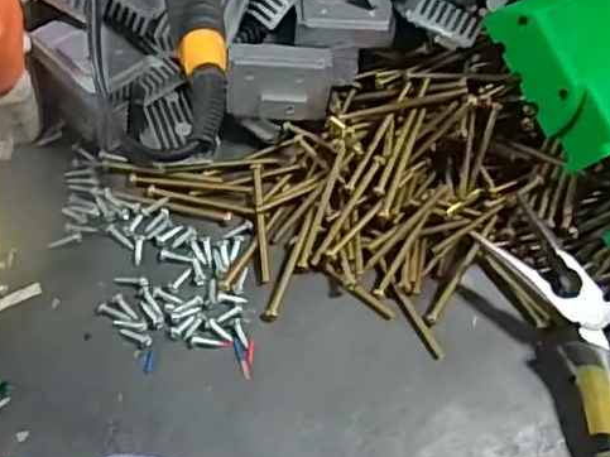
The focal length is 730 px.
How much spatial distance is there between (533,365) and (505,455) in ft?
0.145

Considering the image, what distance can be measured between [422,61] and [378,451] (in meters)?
0.177

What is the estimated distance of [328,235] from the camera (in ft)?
1.082

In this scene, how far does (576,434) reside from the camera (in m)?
0.304

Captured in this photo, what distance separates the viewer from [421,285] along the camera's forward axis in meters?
0.330

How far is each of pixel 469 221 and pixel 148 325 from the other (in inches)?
5.93

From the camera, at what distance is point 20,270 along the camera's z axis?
31.3 centimetres

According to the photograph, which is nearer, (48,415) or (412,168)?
(48,415)

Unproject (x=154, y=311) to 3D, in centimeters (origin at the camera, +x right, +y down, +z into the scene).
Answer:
(-6.6, 3.6, 31.0)

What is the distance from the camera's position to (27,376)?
292mm

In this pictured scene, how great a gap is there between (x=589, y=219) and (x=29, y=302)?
25.2 centimetres

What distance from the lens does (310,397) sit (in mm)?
303

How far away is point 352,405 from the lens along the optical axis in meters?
0.304

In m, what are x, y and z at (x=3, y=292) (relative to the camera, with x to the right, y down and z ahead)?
(-0.132, 0.028, 0.306)

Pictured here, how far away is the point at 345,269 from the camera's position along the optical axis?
0.324m

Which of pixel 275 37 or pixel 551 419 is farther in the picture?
pixel 275 37

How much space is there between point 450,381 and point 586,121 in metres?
0.120

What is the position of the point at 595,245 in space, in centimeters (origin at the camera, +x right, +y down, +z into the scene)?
(12.5, 0.9, 33.0)

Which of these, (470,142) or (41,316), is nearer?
(41,316)

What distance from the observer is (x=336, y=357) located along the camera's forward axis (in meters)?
0.313

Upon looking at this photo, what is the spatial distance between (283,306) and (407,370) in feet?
0.198
